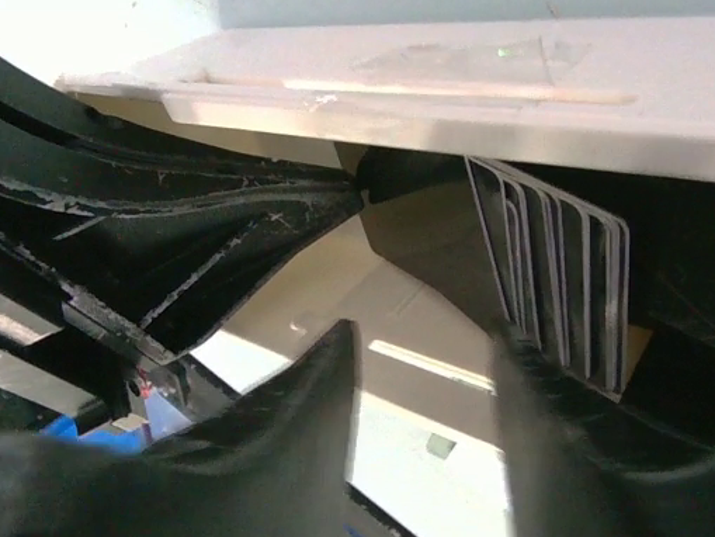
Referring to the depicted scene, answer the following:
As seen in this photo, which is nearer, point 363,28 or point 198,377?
point 363,28

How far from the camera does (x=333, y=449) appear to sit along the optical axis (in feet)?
0.345

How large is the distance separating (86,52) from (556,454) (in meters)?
0.295

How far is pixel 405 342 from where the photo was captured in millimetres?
189

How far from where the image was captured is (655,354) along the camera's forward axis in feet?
0.433

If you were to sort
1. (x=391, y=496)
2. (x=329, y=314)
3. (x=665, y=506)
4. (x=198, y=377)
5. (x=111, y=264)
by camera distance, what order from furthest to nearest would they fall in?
(x=198, y=377)
(x=391, y=496)
(x=329, y=314)
(x=111, y=264)
(x=665, y=506)

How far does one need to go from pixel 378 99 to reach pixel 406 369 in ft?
0.306

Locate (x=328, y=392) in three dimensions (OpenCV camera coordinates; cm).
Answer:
(-0.4, 2.0, 10.0)

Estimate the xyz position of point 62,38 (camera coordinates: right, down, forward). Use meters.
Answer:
(-0.140, -0.110, 0.303)

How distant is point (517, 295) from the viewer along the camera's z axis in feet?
0.501

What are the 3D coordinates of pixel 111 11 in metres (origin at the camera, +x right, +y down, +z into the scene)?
(-0.101, -0.106, 0.259)

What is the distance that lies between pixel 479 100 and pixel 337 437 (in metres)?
0.064

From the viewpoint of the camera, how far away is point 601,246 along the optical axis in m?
0.124

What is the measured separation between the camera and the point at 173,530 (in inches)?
1.97

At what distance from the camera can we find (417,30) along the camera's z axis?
0.157 metres

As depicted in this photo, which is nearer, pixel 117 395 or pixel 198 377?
pixel 117 395

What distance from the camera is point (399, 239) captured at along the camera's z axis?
0.658ft

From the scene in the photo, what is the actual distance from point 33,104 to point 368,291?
0.360ft

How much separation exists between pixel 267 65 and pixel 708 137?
11.3cm

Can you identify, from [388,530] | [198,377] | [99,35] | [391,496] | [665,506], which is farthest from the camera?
[198,377]

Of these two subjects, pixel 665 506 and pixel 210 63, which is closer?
pixel 665 506

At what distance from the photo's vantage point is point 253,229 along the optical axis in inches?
7.34

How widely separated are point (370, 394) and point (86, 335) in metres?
0.081
